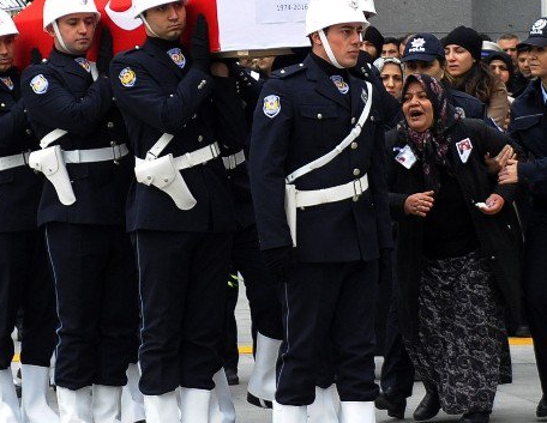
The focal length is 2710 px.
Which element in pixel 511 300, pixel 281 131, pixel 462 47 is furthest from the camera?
pixel 462 47

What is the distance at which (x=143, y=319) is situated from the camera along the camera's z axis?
11.9 m

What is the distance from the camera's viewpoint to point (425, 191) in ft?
44.0

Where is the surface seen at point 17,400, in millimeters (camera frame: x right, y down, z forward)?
(-1281, 948, 13542)

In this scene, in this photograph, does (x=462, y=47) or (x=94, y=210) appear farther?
(x=462, y=47)

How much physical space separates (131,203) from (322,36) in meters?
1.28

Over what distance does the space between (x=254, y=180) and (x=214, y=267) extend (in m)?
0.90

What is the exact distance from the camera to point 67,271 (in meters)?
12.5

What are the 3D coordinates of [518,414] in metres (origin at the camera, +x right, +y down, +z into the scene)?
(1.29, 1.06, 14.20)

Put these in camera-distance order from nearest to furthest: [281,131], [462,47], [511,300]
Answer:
1. [281,131]
2. [511,300]
3. [462,47]

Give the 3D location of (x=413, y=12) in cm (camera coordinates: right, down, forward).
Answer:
(146, -208, 2833)

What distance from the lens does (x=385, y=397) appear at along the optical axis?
1410 cm

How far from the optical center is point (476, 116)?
14.5m

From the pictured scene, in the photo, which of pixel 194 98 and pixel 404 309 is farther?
pixel 404 309

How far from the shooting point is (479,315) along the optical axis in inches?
531

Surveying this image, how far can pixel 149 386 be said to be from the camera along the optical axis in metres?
11.8

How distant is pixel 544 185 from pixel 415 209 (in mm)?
857

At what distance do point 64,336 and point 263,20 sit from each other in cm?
176

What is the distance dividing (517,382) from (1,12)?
4.20 metres

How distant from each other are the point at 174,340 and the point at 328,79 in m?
1.38

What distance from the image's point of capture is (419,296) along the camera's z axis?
539 inches

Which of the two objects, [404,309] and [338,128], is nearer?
[338,128]

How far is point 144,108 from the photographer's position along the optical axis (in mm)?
11659
